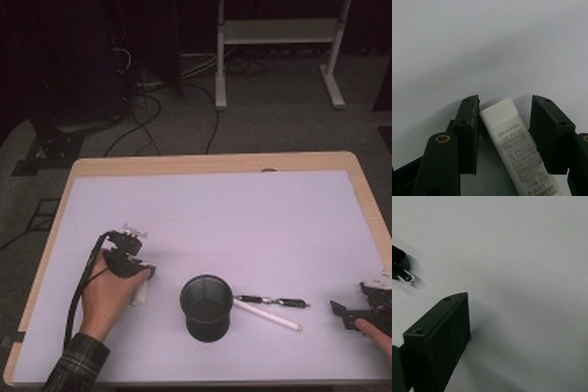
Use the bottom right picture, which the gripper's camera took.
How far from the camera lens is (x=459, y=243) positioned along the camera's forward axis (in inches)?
5.39

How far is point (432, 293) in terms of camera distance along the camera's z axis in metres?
0.121

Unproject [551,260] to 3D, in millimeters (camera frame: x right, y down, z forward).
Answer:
(38, -21, 120)

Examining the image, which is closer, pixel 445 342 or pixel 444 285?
pixel 445 342

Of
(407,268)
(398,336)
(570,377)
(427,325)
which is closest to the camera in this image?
(427,325)

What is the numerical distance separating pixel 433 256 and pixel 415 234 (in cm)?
2.5

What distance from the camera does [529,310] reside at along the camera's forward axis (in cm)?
10.7

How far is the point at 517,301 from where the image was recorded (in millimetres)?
111

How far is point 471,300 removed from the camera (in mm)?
116

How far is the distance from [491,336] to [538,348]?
0.024 m

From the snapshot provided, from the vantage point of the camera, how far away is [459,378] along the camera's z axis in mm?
97

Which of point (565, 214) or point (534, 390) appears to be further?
point (565, 214)

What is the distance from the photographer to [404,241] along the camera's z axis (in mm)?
145

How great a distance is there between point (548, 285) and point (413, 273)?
0.080 m

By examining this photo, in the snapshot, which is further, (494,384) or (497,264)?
(497,264)

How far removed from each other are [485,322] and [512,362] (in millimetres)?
25

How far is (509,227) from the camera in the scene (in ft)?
0.453

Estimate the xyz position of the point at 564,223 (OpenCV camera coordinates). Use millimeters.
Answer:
(51, -49, 133)

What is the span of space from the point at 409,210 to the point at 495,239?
0.072m

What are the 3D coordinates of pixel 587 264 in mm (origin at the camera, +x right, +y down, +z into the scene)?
(59, -18, 115)

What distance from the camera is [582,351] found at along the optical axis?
0.093 m

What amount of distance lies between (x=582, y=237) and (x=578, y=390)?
0.092 metres

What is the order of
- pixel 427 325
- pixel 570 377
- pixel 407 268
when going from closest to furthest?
pixel 427 325 < pixel 570 377 < pixel 407 268
